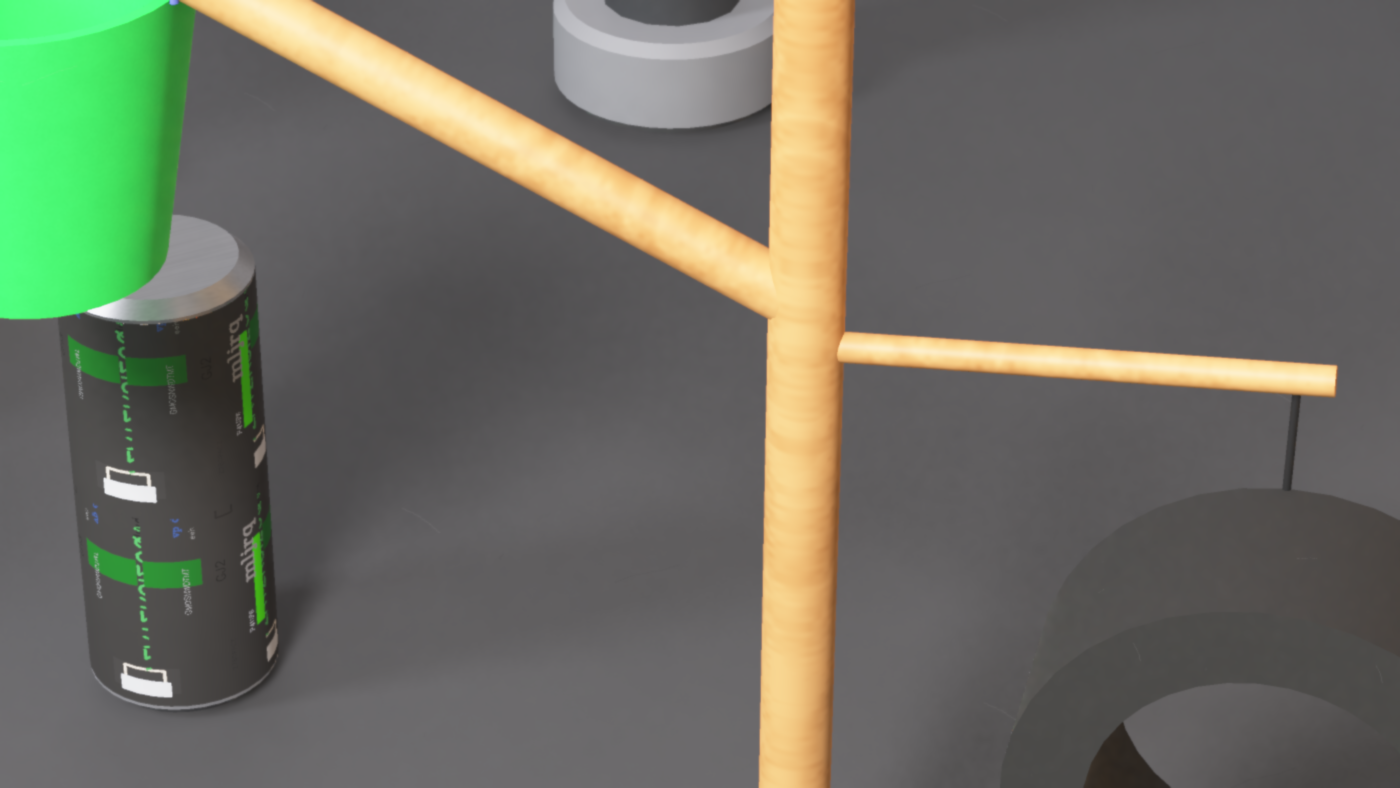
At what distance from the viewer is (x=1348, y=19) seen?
4.786 ft

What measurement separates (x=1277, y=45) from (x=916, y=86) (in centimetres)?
13.8

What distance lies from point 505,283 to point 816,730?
408 millimetres

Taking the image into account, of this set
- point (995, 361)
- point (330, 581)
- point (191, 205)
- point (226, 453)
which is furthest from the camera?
point (191, 205)

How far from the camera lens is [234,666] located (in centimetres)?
108.7

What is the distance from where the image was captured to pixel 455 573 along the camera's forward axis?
115.1cm

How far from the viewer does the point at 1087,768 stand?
2.781ft

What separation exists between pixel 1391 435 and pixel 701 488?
0.711ft

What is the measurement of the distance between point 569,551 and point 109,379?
181 mm

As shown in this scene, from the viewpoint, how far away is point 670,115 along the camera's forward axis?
4.503ft

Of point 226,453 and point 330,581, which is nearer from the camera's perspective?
point 226,453

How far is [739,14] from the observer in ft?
4.532

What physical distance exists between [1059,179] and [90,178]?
0.555 meters

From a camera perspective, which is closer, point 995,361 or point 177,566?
point 995,361

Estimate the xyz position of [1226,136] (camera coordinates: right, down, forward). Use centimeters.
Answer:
(18.5, -9.1, 138.1)

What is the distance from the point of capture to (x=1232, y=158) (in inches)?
53.85

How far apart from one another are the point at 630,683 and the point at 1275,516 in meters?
0.302

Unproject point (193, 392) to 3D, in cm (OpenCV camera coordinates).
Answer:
(-13.4, 0.0, 103.5)

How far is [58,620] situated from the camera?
44.49 inches

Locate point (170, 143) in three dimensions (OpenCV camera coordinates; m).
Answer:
(-0.119, -0.056, 0.881)

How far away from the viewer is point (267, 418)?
1.222 m

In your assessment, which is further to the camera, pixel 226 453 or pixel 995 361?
pixel 226 453

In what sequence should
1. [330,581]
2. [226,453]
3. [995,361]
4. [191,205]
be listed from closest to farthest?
[995,361]
[226,453]
[330,581]
[191,205]
